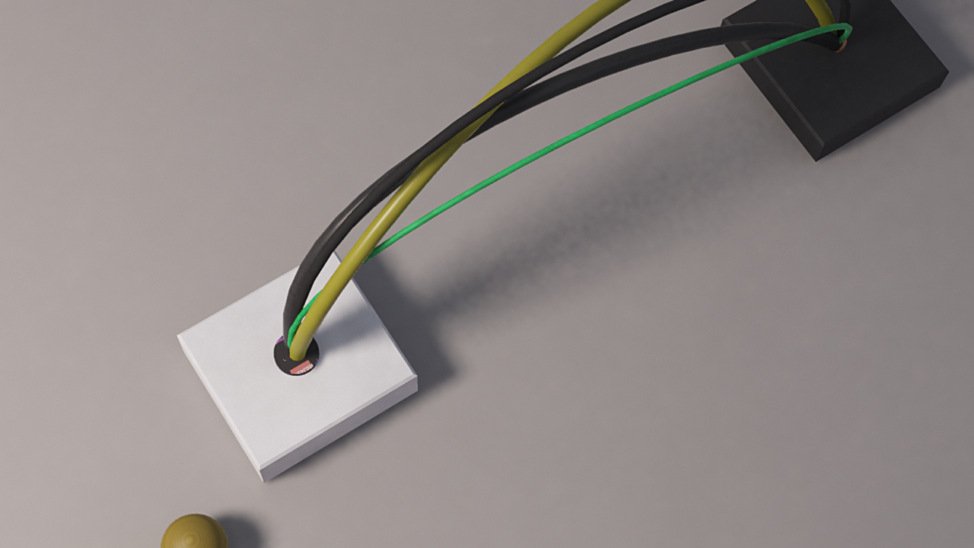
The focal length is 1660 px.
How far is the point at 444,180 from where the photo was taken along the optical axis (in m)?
1.182

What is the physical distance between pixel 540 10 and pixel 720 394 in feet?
1.053

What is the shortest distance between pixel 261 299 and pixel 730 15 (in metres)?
0.401

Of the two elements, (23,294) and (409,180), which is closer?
(409,180)

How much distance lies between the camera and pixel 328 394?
42.61 inches

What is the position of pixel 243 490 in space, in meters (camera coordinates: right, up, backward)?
(-0.161, -0.143, -1.095)

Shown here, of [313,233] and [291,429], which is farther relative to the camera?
[313,233]

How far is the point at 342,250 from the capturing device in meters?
1.159

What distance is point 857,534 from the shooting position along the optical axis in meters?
1.098

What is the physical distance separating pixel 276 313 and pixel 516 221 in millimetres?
187

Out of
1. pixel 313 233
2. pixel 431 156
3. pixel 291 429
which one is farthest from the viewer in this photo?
pixel 313 233

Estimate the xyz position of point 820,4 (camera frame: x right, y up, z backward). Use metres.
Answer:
(0.233, 0.188, -1.157)

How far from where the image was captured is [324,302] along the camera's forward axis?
1011mm

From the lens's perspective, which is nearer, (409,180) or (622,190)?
(409,180)

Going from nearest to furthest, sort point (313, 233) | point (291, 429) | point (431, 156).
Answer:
point (431, 156), point (291, 429), point (313, 233)

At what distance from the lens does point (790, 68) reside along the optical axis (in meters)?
1.193

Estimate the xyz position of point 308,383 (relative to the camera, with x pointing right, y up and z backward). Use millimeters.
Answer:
(-117, -71, -1085)

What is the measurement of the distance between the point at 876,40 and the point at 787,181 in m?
0.124

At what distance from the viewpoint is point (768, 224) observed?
46.38 inches

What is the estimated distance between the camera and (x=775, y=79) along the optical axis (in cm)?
118.9

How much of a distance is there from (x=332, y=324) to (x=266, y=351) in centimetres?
4.6

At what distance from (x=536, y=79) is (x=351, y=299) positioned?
9.02 inches

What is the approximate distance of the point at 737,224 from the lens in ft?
3.862
